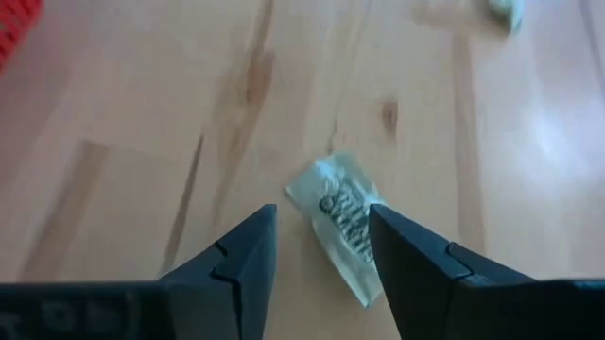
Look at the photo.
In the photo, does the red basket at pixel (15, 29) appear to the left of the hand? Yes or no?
yes
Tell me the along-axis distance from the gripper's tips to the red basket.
4.0 centimetres
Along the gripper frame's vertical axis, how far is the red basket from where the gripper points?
up by 6.5 centimetres
